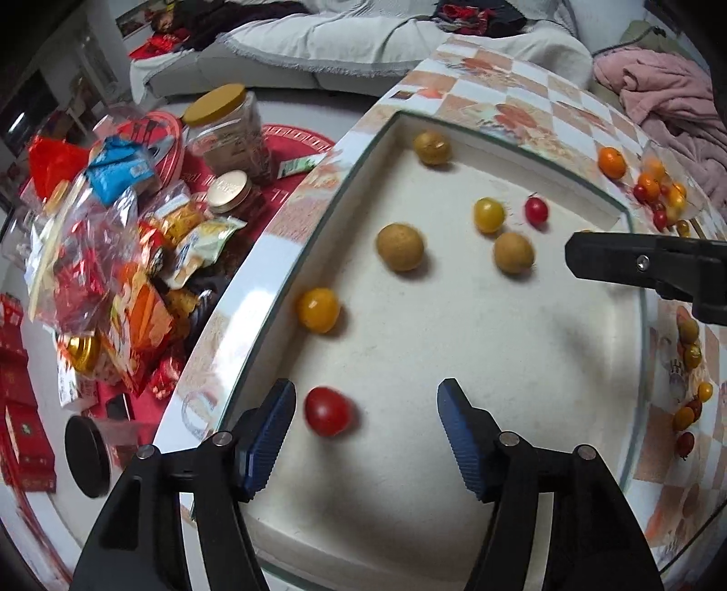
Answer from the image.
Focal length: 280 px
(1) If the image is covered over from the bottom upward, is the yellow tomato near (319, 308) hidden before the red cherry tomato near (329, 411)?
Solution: no
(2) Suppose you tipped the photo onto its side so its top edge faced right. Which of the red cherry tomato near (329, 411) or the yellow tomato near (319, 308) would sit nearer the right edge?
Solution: the yellow tomato
